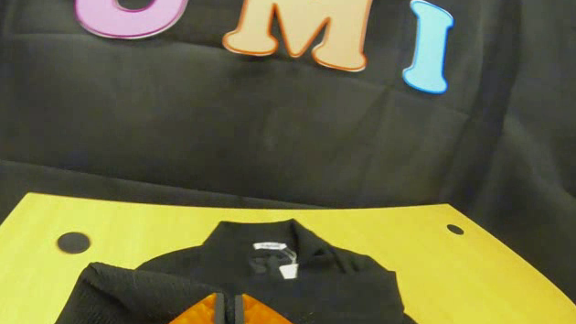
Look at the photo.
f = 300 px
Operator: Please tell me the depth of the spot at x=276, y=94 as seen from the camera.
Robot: 0.610 metres
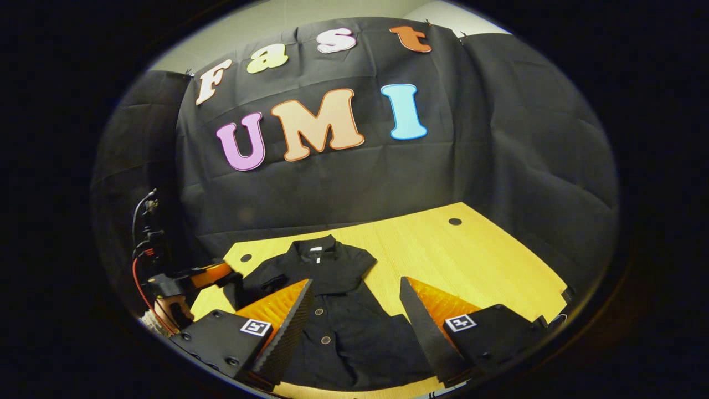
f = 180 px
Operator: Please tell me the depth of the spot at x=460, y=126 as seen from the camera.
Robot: 0.619 metres
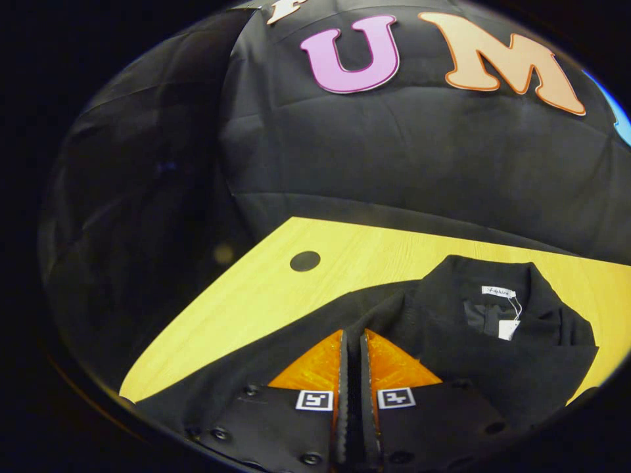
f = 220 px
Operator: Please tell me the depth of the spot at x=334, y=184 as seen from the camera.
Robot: 0.576 metres
